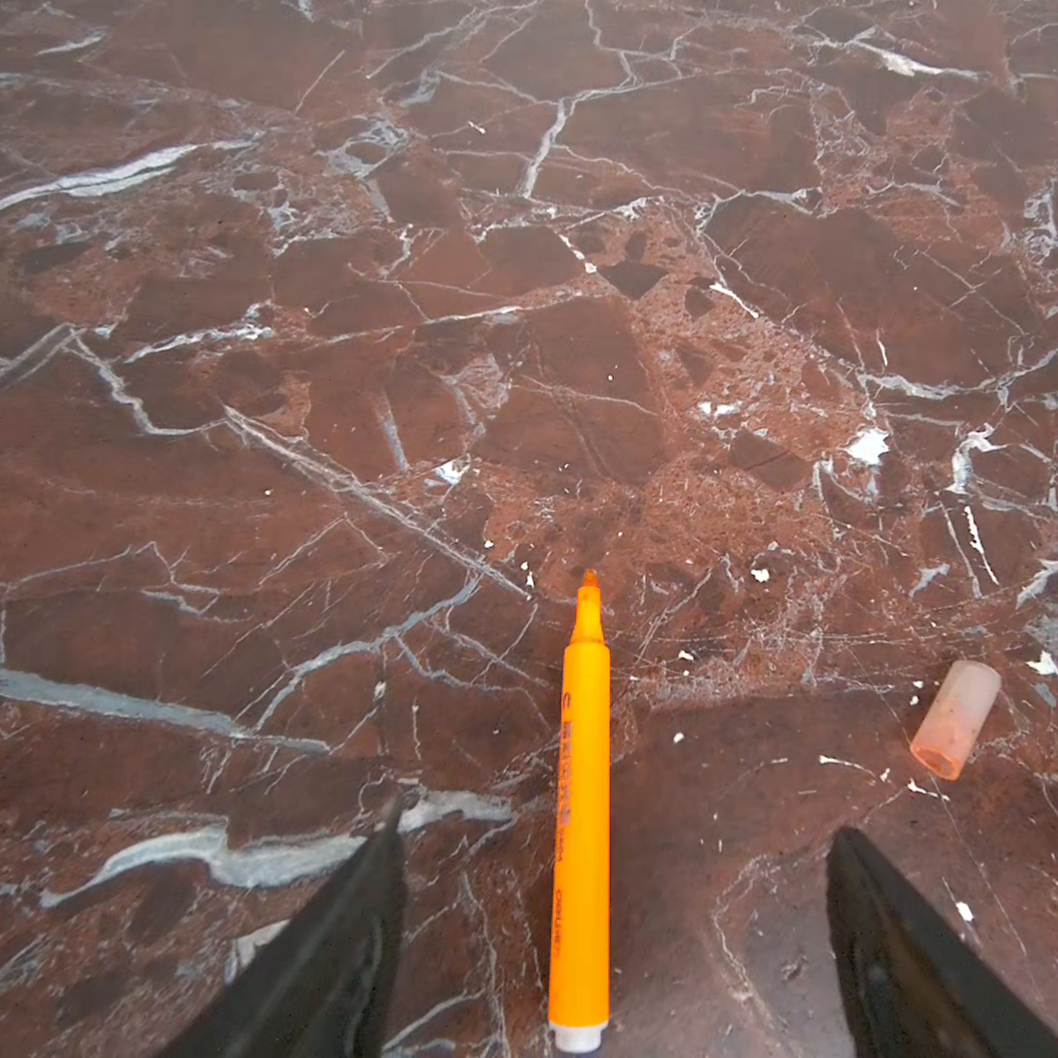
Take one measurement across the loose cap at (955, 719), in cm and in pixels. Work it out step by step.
True size ≈ 3.9 cm
Opposite edges: (929, 770), (984, 664)
Size in the image = √((984 - 929)² + (770 - 664)²) = 119 px
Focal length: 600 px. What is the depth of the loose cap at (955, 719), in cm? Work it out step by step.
Distance from the camera = focal length × true size / size in the image = 600 × 3.9 / 119 = 19.7 cm
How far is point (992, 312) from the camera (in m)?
0.295
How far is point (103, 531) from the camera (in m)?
0.207
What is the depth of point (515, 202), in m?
0.298
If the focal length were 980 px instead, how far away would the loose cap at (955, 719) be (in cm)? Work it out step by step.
Distance from the camera = focal length × true size / size in the image = 980 × 3.9 / 119 = 32.1 cm
